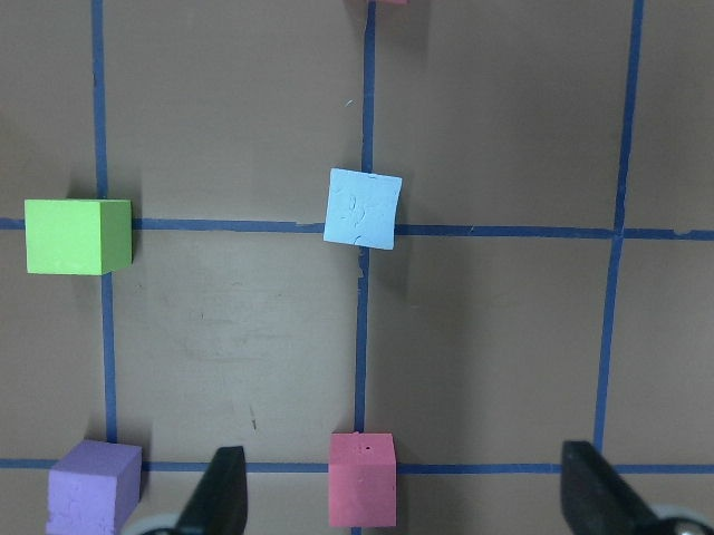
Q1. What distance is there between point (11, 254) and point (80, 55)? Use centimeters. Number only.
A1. 19.4

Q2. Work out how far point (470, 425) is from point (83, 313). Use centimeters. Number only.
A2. 38.9

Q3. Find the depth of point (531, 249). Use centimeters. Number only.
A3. 49.3

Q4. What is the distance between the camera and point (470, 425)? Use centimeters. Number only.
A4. 51.4

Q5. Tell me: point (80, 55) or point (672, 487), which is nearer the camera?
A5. point (80, 55)

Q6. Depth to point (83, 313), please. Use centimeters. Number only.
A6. 48.9

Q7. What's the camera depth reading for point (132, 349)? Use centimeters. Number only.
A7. 49.5

